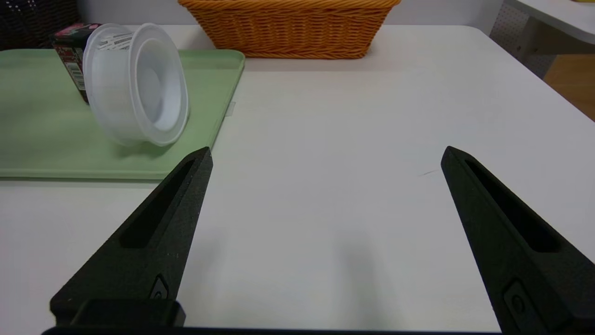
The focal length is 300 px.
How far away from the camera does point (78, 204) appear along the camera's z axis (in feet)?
0.798

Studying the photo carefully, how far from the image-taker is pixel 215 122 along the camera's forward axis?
0.326 metres

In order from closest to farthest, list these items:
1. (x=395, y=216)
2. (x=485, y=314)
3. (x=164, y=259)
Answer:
1. (x=164, y=259)
2. (x=485, y=314)
3. (x=395, y=216)

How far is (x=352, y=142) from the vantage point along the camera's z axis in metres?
0.304

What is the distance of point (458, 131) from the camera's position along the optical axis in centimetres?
31.6

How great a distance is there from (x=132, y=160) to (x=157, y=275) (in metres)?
0.245

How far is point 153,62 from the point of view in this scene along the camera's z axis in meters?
0.270

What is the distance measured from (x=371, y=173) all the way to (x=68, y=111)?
347mm

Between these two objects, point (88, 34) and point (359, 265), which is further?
point (88, 34)

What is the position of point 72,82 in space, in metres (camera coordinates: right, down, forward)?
(-0.303, -0.116, 0.398)

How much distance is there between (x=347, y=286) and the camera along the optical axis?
192mm

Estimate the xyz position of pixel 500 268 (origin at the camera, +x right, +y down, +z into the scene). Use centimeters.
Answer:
(5.3, 2.6, 7.9)

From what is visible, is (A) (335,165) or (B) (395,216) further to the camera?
(A) (335,165)

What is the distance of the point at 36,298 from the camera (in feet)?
0.611

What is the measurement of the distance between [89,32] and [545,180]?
1.508ft

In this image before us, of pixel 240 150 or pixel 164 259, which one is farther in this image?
pixel 240 150

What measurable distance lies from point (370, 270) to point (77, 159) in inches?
11.03

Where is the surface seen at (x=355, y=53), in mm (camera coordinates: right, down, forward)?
(82, -170, 443)

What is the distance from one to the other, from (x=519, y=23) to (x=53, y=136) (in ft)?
3.410

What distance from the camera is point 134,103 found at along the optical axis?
233 millimetres

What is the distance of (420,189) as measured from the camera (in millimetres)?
255

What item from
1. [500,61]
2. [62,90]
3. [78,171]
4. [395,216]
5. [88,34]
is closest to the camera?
[395,216]

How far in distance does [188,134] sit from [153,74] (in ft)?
0.214
